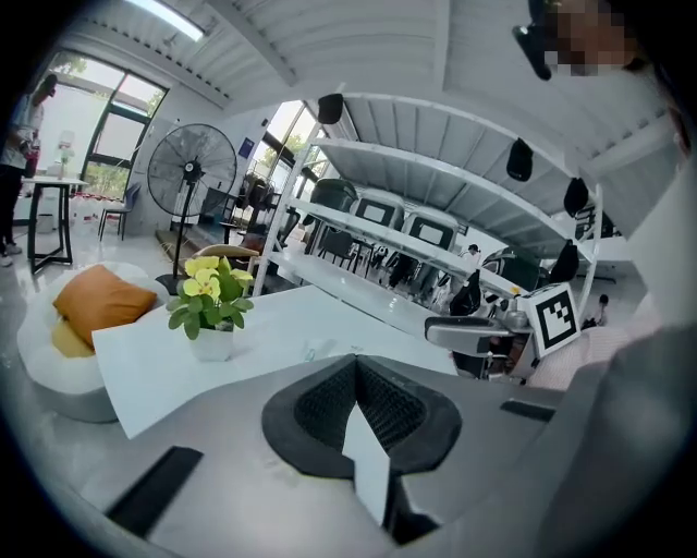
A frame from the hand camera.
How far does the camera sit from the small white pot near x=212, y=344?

182 millimeters

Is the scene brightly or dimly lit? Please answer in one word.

Brightly

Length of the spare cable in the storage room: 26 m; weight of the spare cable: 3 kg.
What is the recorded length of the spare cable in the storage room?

26 m

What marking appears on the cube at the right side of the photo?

The cube bears a black and white square fiducial marker.

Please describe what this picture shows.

A fisheye view from above a gripper shows a white table with a yellow-flowered potted plant, beside a white seat with an orange cushion, a standing fan and a white shelving rack in a large indoor space.

